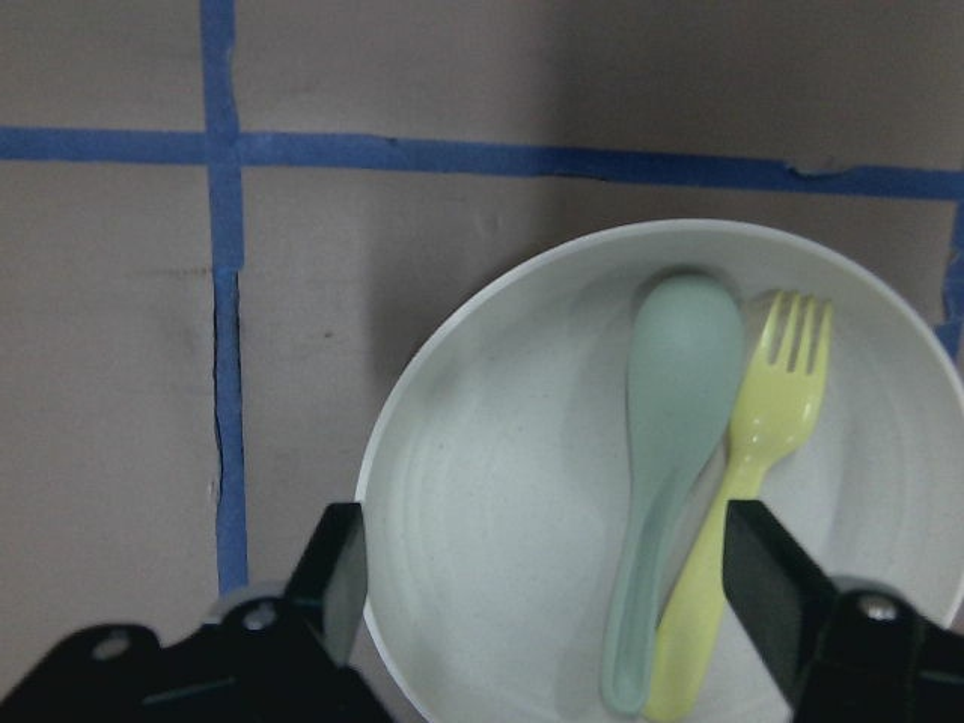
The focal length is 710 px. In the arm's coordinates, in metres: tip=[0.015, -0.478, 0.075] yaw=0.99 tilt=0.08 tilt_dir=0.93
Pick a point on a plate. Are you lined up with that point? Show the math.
Plate: pixel (493, 481)
Where the gripper would land: (515, 424)
Gap right in the image ~ -0.008 m
Gap up in the image ~ -0.020 m
Image right, in the arm's axes = (cos(yaw), sin(yaw)) = (cos(0.99), sin(0.99)) = (0.549, 0.836)
Image up, in the arm's axes = (-sin(yaw), cos(yaw)) = (-0.836, 0.549)
Move = gap right * image right + gap up * image up = -0.008 * (0.549, 0.836) + (-0.020) * (-0.836, 0.549) = (0.012, -0.018) m
Target = tip + move = (0.015, -0.478) + (0.012, -0.018) = (0.027, -0.496) m
Distance to move = sqrt(0.012**2 + (-0.018)**2) = 0.022 m
Lined up (within 0.02 m)? 0.022 >= 0.02, so no
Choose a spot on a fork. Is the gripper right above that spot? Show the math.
Fork: pixel (774, 414)
Where the gripper would land: (515, 424)
Gap right in the image ~ 0.079 m
Gap up in the image ~ 0.007 m
Image right, in the arm's axes = (cos(yaw), sin(yaw)) = (cos(0.99), sin(0.99)) = (0.549, 0.836)
Image up, in the arm's axes = (-sin(yaw), cos(yaw)) = (-0.836, 0.549)
Move = gap right * image right + gap up * image up = 0.079 * (0.549, 0.836) + 0.007 * (-0.836, 0.549) = (0.038, 0.070) m
Target = tip + move = (0.015, -0.478) + (0.038, 0.070) = (0.053, -0.408) m
Distance to move = sqrt(0.038**2 + 0.070**2) = 0.080 m
Lined up (within 0.02 m)? 0.080 >= 0.02, so no
